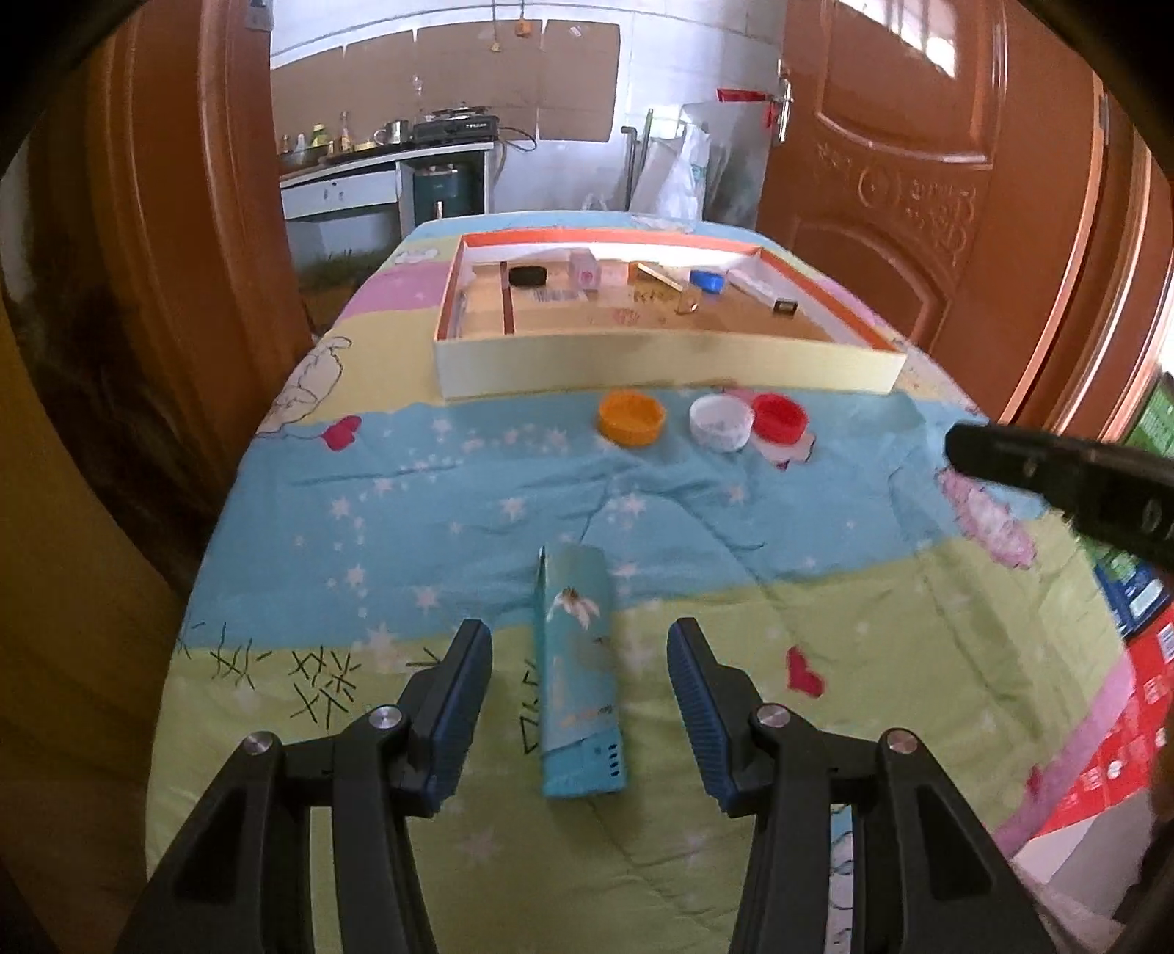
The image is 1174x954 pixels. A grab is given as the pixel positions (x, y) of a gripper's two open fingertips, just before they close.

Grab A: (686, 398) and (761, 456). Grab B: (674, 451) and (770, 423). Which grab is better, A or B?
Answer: A

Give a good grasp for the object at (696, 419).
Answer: [[666, 404], [772, 451]]

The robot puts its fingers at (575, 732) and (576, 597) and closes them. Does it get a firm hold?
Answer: No

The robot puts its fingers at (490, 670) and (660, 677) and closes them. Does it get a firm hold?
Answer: Yes

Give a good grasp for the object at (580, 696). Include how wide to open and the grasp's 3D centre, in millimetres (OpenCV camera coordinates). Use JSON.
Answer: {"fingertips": [[500, 661], [649, 658]], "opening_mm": 44, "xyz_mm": [-2, 44, 129]}

